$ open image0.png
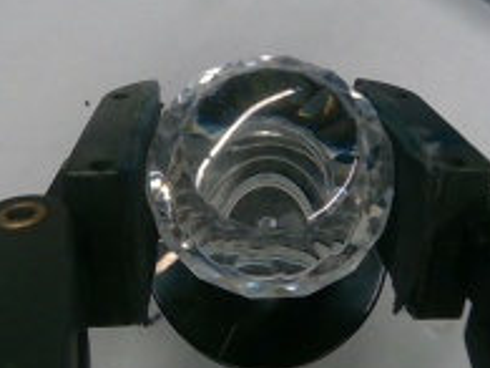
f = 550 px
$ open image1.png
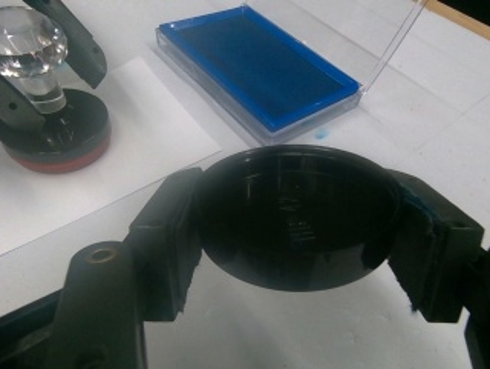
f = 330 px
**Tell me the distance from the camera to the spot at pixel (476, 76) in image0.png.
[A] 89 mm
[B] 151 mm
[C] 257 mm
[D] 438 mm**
[B]

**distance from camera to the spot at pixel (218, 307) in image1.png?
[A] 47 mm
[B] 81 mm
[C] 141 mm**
[C]

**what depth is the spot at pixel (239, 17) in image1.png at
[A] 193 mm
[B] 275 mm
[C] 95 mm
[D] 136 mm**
[B]

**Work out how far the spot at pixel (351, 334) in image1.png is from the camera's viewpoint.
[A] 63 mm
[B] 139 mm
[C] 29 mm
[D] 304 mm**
[B]

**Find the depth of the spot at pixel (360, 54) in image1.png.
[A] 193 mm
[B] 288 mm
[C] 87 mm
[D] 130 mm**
[B]

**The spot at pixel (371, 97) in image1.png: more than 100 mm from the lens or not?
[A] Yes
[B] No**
[A]

